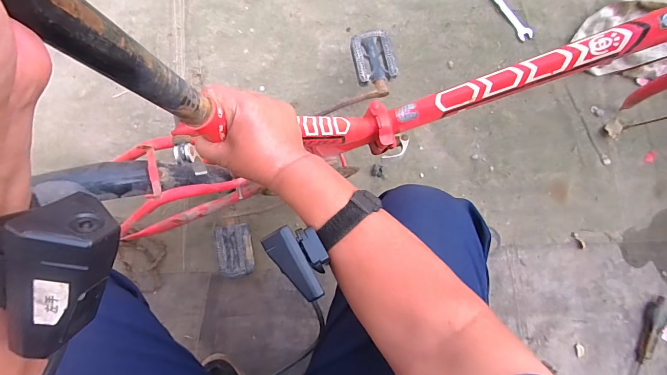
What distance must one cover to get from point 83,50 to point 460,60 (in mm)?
711

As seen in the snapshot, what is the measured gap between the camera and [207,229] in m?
0.710

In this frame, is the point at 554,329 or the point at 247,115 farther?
the point at 554,329

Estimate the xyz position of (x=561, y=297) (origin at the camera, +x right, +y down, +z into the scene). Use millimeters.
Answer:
(434, 208, 704)

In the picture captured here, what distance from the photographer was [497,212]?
2.384 ft

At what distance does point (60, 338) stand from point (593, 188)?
0.846 meters

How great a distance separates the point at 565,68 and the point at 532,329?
19.74 inches

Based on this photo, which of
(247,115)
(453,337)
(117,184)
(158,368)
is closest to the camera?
(453,337)

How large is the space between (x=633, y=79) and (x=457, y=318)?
75.6 centimetres

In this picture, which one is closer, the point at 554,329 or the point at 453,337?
the point at 453,337

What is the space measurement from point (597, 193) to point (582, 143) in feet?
0.334

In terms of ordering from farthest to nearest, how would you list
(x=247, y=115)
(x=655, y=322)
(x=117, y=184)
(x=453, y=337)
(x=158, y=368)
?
(x=655, y=322)
(x=117, y=184)
(x=158, y=368)
(x=247, y=115)
(x=453, y=337)

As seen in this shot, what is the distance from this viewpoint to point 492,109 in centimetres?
73.6

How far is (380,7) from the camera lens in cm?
73.8

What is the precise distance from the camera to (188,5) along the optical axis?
2.388 feet

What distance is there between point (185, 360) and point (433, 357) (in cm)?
33.9

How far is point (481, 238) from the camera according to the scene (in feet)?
1.463

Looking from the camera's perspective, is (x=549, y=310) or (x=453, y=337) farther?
(x=549, y=310)

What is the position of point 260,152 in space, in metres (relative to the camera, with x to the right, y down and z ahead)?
(-0.071, -0.034, 0.340)

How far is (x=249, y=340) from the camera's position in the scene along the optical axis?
0.683 m

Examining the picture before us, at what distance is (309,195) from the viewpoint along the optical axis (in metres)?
0.325

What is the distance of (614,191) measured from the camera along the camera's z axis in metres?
0.715

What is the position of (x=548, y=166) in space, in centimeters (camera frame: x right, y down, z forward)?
(42.9, -4.4, 72.6)
